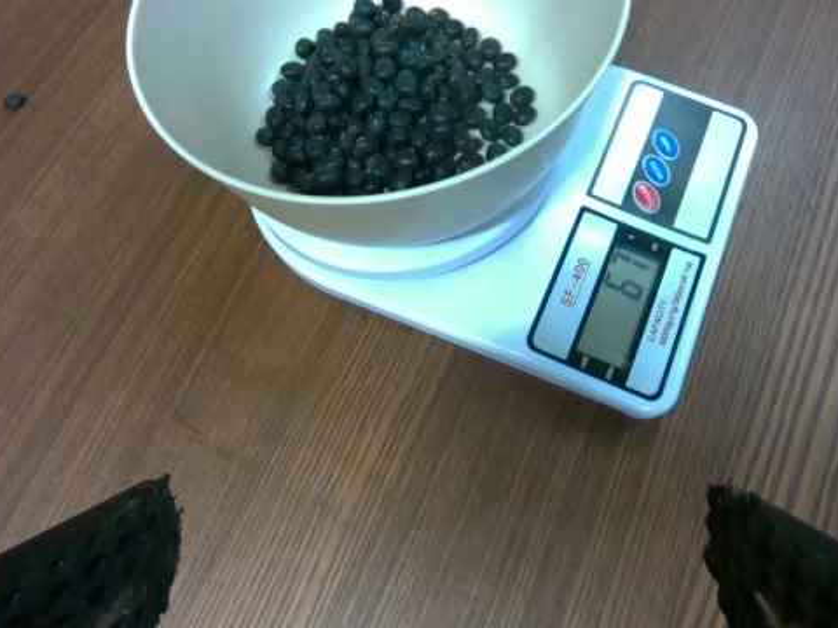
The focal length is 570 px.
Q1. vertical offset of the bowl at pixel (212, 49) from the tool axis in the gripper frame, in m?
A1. Up: 0.069 meters

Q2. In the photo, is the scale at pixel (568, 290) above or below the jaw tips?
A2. Above

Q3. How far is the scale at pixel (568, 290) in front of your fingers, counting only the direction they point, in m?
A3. Roughly 0.141 meters

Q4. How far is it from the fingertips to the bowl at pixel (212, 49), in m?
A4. Roughly 0.213 meters

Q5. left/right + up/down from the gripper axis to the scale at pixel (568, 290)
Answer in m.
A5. Right: 0.046 meters, then down: 0.020 meters

